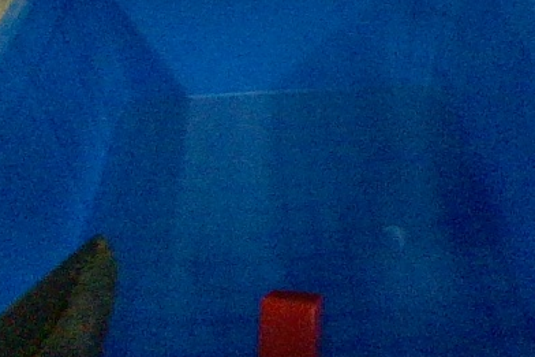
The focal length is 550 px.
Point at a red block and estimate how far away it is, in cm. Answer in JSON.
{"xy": [291, 345], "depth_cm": 28.0}
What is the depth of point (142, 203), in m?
0.433
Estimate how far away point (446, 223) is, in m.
0.406
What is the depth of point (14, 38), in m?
0.321
